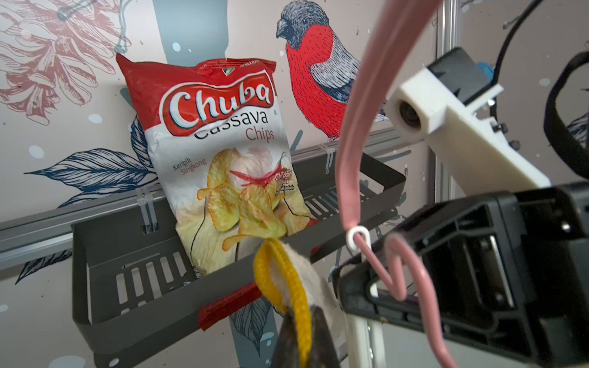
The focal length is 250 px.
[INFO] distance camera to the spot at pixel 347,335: 13.0 centimeters.
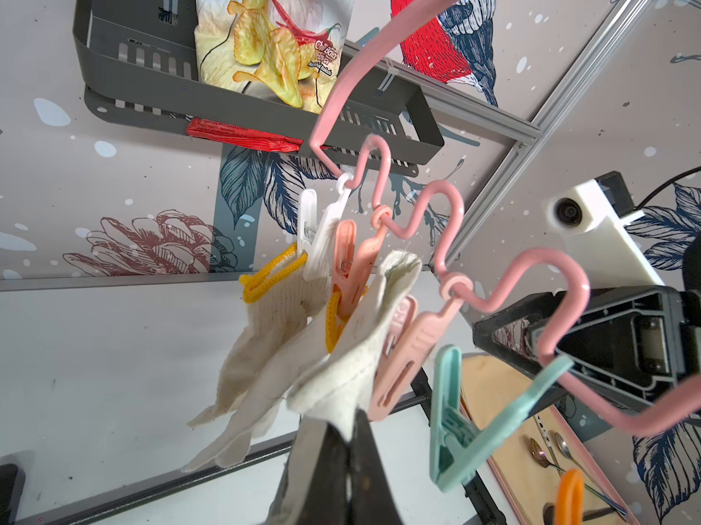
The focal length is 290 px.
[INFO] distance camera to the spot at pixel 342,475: 7.0 centimeters.
